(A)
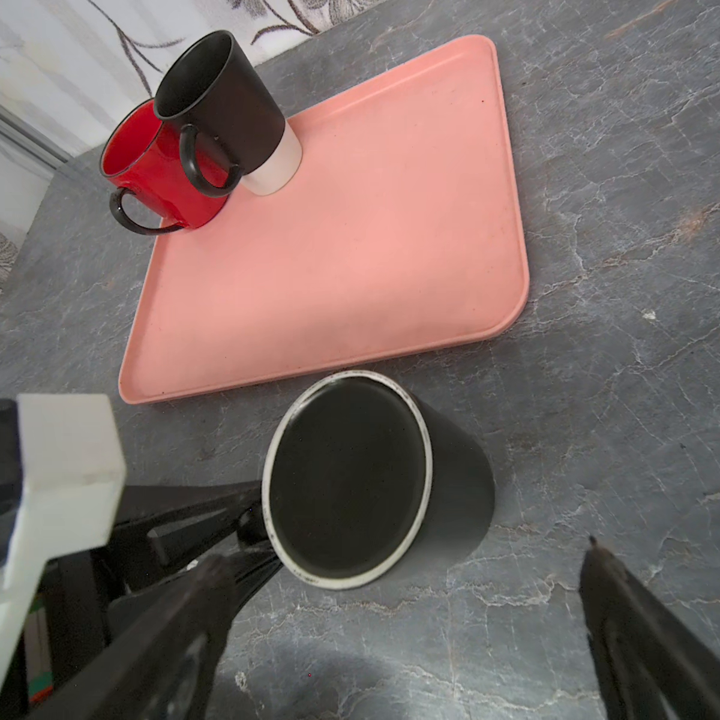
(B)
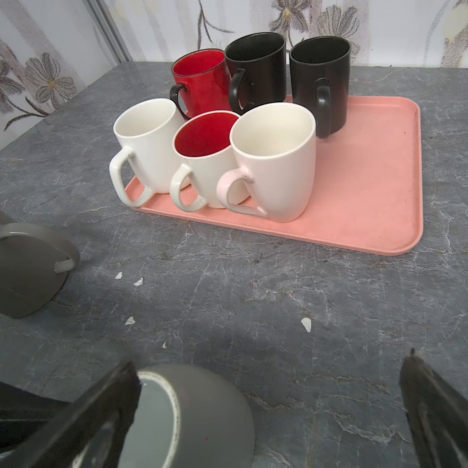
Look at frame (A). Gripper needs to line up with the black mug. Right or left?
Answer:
Left
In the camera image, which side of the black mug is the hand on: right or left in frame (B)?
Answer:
Left
